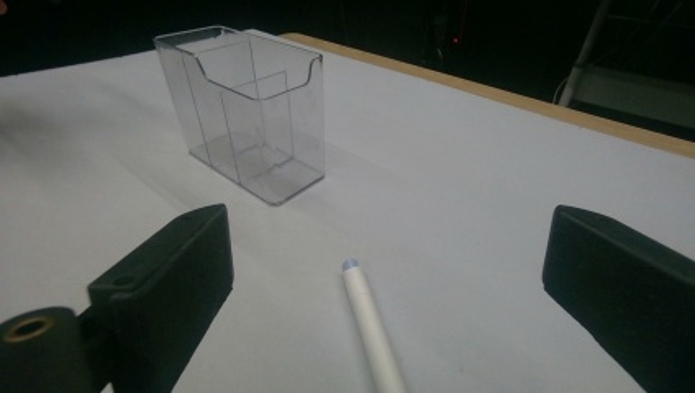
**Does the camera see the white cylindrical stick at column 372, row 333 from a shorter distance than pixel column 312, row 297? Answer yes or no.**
yes

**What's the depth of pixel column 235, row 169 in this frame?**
Maybe 28.1cm.

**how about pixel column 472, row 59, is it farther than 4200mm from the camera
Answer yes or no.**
no

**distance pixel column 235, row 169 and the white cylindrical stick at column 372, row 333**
They're about 17.0cm apart.

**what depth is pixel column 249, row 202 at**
I'd say 27.7cm.

